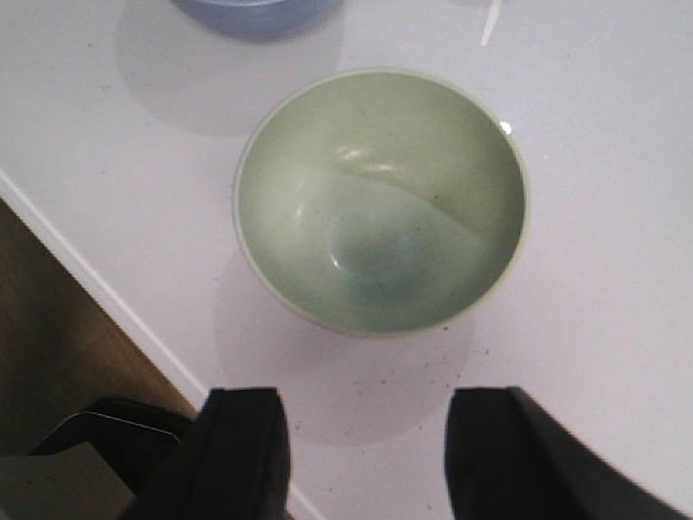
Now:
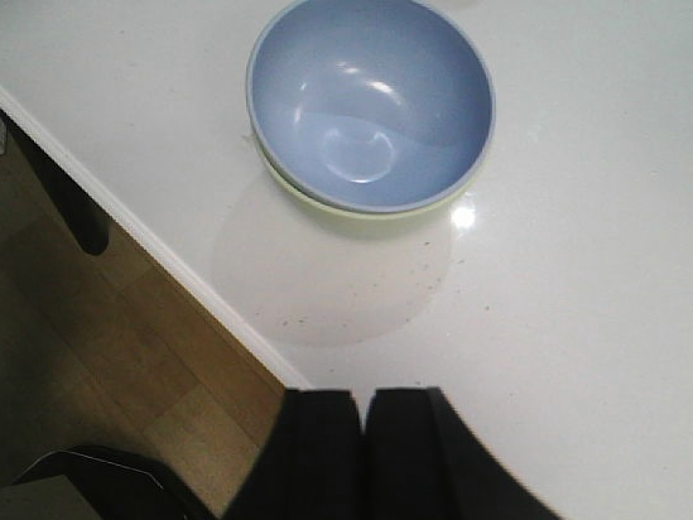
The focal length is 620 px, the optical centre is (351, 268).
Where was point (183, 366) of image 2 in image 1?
hidden
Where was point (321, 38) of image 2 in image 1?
[322, 125]
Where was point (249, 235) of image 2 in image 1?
[242, 338]
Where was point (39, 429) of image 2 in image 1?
[65, 380]
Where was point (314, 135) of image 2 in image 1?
[316, 228]
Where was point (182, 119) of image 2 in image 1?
[169, 188]
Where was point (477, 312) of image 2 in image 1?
hidden
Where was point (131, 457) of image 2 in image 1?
[154, 412]
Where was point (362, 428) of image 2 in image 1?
on the gripper
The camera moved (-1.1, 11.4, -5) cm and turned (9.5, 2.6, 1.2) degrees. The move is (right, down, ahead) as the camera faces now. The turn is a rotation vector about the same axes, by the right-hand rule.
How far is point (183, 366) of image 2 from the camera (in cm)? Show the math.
In image 1: hidden, so can't triangulate
Depth by eye ≈ 121.1 cm
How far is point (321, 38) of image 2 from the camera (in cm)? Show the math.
In image 1: (322, 125)
Lens distortion: small
Without the rotation = (322, 125) rotated by (-9.5, -2.6, -1.2) degrees = (293, 231)
Parallax in y = 231 - 38 = 193 px
Pixels from centre = 231 - 268 = -37 px
Depth = (focal length * move down - pixels from centre * move ahead) / parallax = (620 * 11.4 - (-37) * (-5)) / 193 = (7068 - 185) / 193 = 6883 / 193 = 35.7 cm
